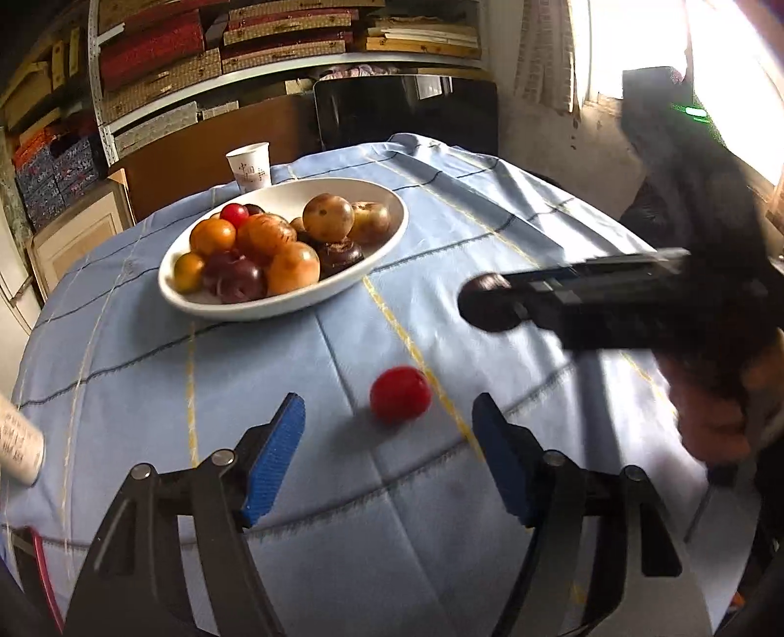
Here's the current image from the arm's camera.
Would a finger opening of 74 mm be wide enough for the small red fruit seen at (401, 390)? Write 1 for yes and 0 for no. 1
In the frame, which way do you look from the white paper cup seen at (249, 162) to find the small red fruit seen at (401, 390): down or up? down
Relative to where the white bowl seen at (284, 200) is, is the small red fruit seen at (401, 390) farther from the lens or closer to it? closer
Horizontally in the photo, is the path from the small red fruit seen at (401, 390) to the white paper cup to the right or to the left? left
